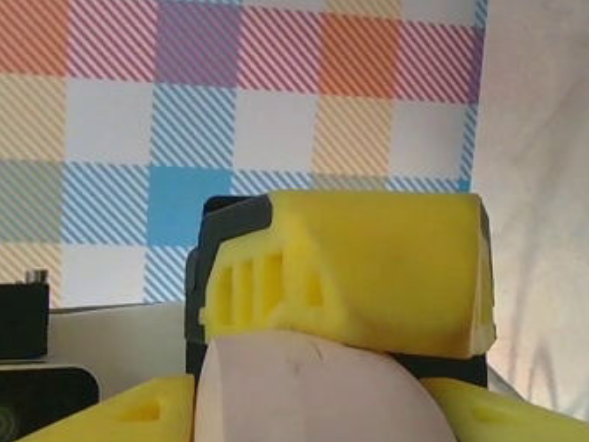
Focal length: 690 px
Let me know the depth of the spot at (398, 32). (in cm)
74.4
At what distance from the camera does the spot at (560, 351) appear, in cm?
55.8
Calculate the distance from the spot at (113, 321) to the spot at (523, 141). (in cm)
52.4
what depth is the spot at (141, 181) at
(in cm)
73.3
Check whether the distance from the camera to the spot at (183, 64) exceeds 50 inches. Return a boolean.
False
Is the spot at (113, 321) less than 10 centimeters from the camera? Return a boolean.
False
